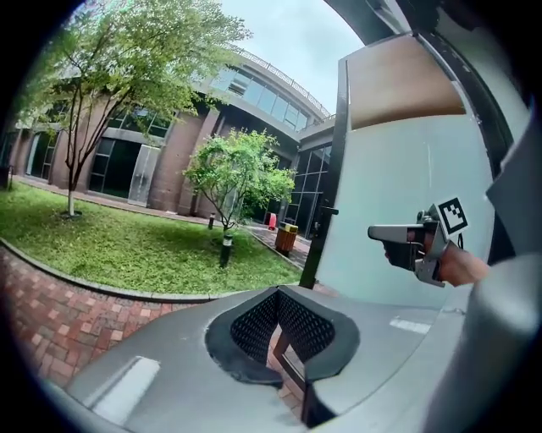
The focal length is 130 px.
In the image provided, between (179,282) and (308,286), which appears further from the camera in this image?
(179,282)

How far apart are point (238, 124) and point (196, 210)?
4554mm

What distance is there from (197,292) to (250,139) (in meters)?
2.867

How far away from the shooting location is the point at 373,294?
357 millimetres

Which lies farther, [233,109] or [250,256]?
[233,109]

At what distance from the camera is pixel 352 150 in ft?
1.666

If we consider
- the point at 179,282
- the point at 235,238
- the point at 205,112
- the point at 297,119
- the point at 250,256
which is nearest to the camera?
the point at 179,282

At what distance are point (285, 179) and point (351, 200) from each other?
2478 millimetres

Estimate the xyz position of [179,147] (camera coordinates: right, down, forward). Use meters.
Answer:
(-3.971, -2.977, 4.371)

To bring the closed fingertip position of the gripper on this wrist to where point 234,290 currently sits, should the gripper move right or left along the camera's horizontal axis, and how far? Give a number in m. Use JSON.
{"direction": "left", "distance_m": 0.483}

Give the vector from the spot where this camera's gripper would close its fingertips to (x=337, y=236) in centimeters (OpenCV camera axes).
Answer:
(28.2, 3.5, 42.4)

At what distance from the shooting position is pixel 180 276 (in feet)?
4.379

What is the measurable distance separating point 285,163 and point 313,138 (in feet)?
6.748

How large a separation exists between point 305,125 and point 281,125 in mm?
1836

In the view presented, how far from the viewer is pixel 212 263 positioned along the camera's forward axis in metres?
1.912

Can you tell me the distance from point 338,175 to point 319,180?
577.2 centimetres

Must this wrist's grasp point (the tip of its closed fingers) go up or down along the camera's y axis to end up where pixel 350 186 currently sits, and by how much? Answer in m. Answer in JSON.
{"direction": "up", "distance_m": 0.189}

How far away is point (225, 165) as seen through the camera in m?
2.330

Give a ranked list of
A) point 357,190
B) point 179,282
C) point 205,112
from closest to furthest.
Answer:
point 357,190 → point 179,282 → point 205,112

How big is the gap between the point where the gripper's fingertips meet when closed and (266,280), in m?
1.944

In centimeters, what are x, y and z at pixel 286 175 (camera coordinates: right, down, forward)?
(33.2, -98.8, 295.1)

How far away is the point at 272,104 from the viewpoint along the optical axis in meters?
5.807

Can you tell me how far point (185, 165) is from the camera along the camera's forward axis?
4650 mm

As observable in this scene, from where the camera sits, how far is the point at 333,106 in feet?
16.494

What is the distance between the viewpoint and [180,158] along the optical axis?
4.498 metres

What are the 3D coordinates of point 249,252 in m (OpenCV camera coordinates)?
(-0.533, 0.819, 2.838)
